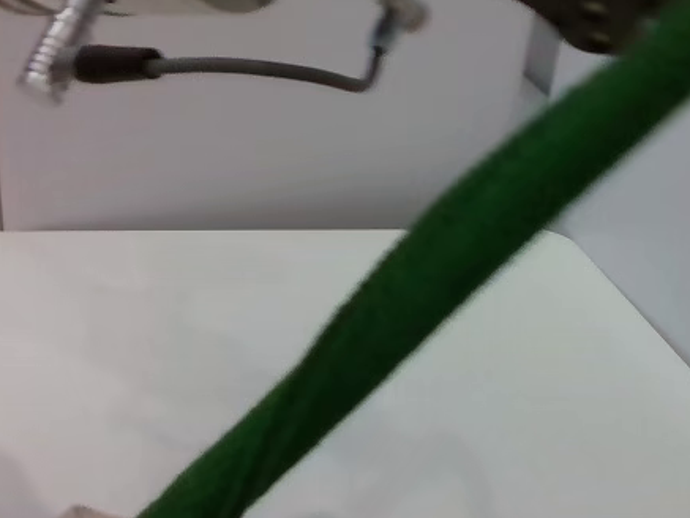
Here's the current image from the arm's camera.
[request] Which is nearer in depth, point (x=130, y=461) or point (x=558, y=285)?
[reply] point (x=130, y=461)
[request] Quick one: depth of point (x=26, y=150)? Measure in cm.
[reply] approx. 67.4 cm
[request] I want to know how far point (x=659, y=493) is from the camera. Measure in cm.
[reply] approx. 47.9 cm
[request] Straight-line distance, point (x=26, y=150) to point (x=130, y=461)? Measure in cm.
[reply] approx. 29.6 cm
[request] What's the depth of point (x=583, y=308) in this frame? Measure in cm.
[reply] approx. 65.1 cm
